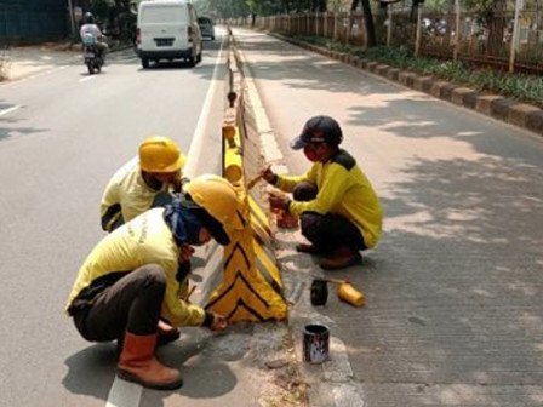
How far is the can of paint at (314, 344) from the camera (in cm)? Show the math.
Edges: (316, 323), (316, 363)
True size ≈ 19.6 cm
Size in pixels = 363 - 323 = 40 px
Focal length ≈ 690 px
Distance from the camera = focal length · true size / size in pixels = 690 · 19.6 / 40 = 338.1 cm
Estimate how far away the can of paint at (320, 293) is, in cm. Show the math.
Edges: (319, 278), (319, 306)
True size ≈ 16.6 cm
Size in pixels = 306 - 278 = 28 px
Distance from the camera = focal length · true size / size in pixels = 690 · 16.6 / 28 = 409.1 cm
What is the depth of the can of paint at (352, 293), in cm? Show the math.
Edges: (338, 285), (363, 306)
True size ≈ 19.5 cm
Size in pixels = √((363 - 338)² + (306 - 285)²) = 33 px
Distance from the camera = focal length · true size / size in pixels = 690 · 19.5 / 33 = 407.7 cm
